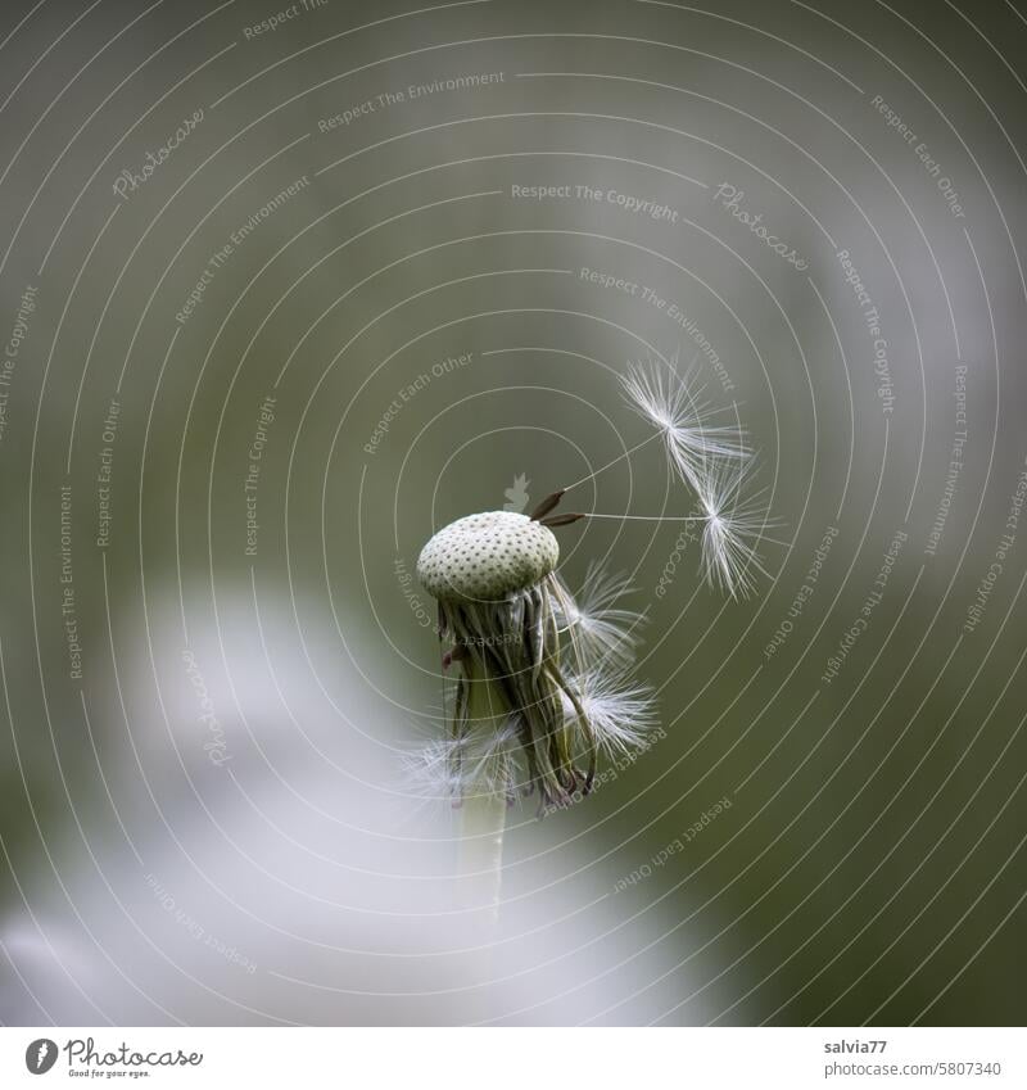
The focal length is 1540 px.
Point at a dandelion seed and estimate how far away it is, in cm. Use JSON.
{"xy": [731, 532], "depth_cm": 14.8}
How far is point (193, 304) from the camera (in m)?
0.148
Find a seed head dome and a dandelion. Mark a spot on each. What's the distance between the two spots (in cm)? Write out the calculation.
Seed head dome: pixel (487, 557), depth ≈ 12.9 cm
Dandelion: pixel (562, 636), depth ≈ 14.0 cm
Offset in the image plane ≈ 1.0 cm
Depth offset = 14.0 − 12.9 = 1.1 cm
Straight-line distance = √(offset in the image plane² + depth offset²) = √(1.0² + 1.1²) = 1.5 cm
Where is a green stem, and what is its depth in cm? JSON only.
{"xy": [483, 808], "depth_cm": 14.2}
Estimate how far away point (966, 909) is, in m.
0.150
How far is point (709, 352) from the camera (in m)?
0.149
